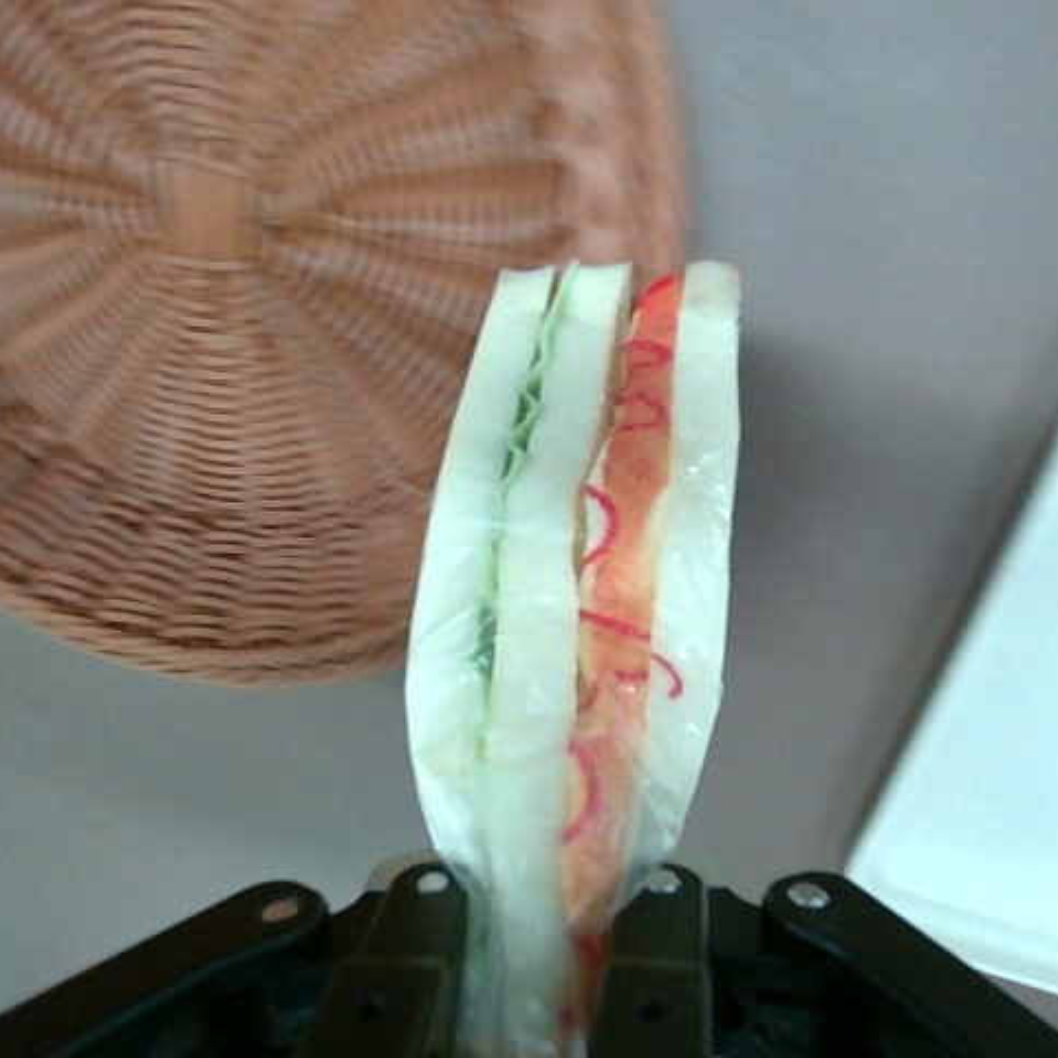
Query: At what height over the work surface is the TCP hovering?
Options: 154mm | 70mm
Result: 154mm
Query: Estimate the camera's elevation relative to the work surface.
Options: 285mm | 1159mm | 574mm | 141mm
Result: 285mm
